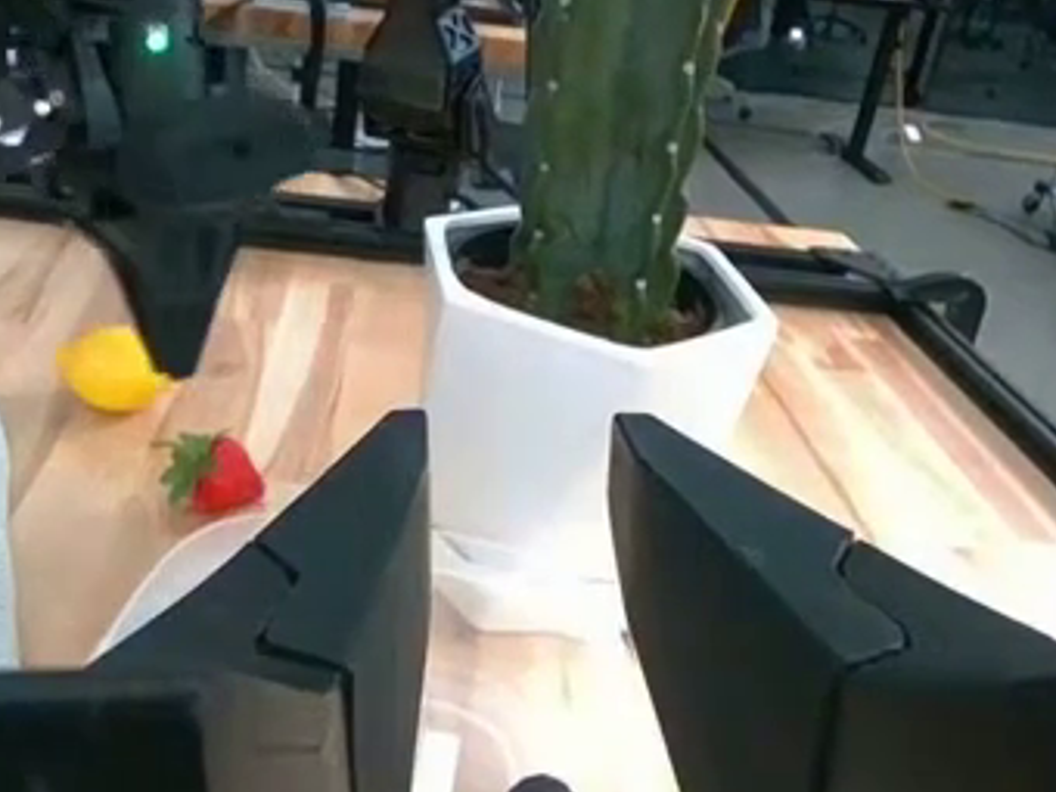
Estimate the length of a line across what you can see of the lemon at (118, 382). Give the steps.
True size ≈ 4.5 cm
Opposite edges: (86, 335), (137, 409)
Size in the image = √((137 − 86)² + (409 − 335)²) = 90 px
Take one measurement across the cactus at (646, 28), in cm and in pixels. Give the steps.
True size ≈ 6.1 cm
Opposite edges: (542, 14), (717, 39)
Size in the image = √((717 − 542)² + (39 − 14)²) = 177 px
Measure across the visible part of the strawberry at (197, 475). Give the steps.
True size ≈ 4.3 cm
Opposite edges: (163, 475), (259, 475)
Size in the image = 259 − 163 = 96 px
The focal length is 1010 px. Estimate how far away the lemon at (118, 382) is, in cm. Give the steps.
Distance from the camera = focal length × true size ÷ size in the image = 1010 × 4.5 ÷ 90 = 50.5 cm
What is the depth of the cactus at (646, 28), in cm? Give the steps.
Distance from the camera = focal length × true size ÷ size in the image = 1010 × 6.1 ÷ 177 = 34.8 cm
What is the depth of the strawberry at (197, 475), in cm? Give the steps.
Distance from the camera = focal length × true size ÷ size in the image = 1010 × 4.3 ÷ 96 = 45.2 cm
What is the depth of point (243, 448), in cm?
46.0
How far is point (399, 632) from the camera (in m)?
0.07
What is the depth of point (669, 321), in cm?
40.6
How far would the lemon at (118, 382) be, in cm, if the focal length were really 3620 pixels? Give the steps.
Distance from the camera = focal length × true size ÷ size in the image = 3620 × 4.5 ÷ 90 = 181.0 cm
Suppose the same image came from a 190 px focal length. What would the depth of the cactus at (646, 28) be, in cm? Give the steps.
Distance from the camera = focal length × true size ÷ size in the image = 190 × 6.1 ÷ 177 = 6.5 cm
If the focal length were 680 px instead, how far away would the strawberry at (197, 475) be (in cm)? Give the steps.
Distance from the camera = focal length × true size ÷ size in the image = 680 × 4.3 ÷ 96 = 30.5 cm
